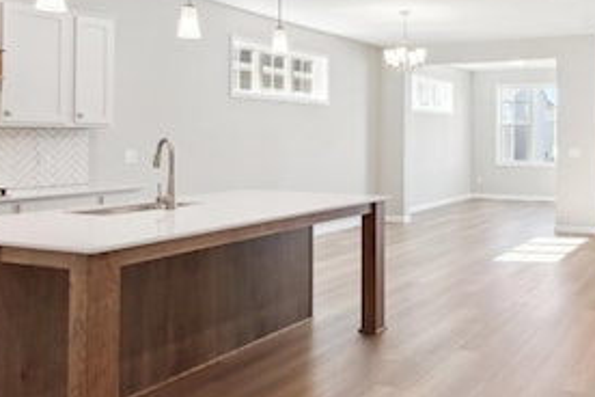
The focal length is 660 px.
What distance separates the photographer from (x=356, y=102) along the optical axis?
918 centimetres

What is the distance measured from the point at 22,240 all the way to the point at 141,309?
0.98 meters

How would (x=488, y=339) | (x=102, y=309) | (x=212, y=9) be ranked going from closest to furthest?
(x=102, y=309) → (x=488, y=339) → (x=212, y=9)

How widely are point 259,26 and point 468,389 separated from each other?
5063 millimetres

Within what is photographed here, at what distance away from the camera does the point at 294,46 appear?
7.88 meters

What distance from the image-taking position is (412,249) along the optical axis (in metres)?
7.31

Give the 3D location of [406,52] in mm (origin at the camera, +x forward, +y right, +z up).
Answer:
(6597, 1116, 1494)

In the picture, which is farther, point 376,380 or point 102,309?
point 376,380

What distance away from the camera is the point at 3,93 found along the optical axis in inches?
192

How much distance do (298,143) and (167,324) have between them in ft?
14.8

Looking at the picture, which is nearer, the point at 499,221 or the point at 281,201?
the point at 281,201

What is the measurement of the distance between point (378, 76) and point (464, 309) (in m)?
5.40

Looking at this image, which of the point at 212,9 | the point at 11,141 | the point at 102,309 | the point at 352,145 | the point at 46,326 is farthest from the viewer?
the point at 352,145

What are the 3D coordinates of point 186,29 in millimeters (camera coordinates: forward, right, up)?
(3718, -575, 928)

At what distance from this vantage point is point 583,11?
633 centimetres

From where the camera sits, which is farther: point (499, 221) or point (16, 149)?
point (499, 221)

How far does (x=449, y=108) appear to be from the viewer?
38.1 feet

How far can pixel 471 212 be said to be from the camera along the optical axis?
1032 cm

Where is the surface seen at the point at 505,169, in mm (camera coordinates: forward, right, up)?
(12038, 3940, 531)

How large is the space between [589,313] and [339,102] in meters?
5.05

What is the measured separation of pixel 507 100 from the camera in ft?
39.5

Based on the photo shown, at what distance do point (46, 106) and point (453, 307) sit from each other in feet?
10.6

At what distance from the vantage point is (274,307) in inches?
178
